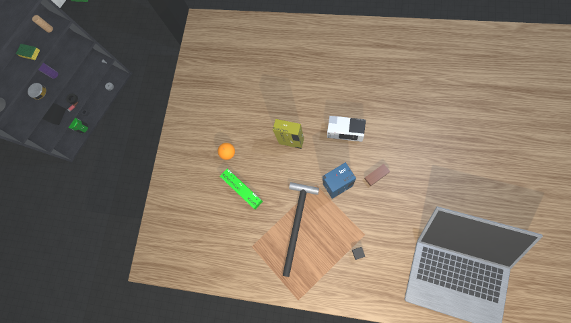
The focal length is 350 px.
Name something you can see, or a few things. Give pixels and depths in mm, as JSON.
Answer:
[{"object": "block", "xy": [377, 175], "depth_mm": 1286}, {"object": "box", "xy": [339, 180], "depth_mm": 1159}, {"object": "cube", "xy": [358, 253], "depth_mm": 1218}, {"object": "laptop", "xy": [465, 265], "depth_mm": 1190}]

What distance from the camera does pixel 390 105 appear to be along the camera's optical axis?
4.492ft

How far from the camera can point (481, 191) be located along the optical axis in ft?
4.113

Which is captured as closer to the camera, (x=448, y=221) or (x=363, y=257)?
(x=448, y=221)

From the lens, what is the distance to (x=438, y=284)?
3.889 ft

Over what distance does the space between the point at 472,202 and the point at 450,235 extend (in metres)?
0.180

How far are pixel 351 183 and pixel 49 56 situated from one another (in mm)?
1798

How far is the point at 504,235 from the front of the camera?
1.085m

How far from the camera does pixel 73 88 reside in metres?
2.104

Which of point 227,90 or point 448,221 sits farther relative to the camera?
point 227,90

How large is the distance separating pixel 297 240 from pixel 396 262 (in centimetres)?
35.8

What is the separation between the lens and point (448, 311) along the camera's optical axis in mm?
1163

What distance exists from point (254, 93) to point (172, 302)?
4.149 feet

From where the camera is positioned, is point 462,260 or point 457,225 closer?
point 457,225

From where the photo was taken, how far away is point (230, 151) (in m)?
1.343

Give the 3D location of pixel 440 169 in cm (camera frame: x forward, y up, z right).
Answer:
(128.8, -3.1, 57.1)

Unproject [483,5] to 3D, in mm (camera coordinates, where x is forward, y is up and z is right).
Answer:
(2140, 956, 1211)

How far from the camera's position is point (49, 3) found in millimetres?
1653
